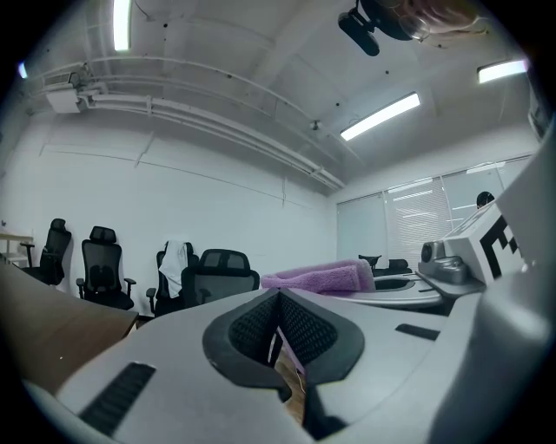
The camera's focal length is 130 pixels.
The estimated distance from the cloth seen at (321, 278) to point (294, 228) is 2.43 meters.
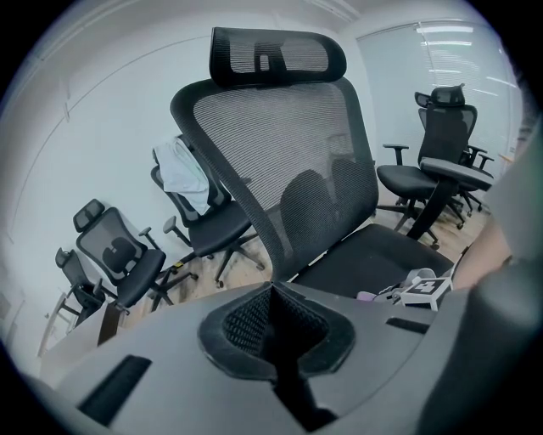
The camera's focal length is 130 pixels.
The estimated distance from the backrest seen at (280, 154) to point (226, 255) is 0.99 meters.
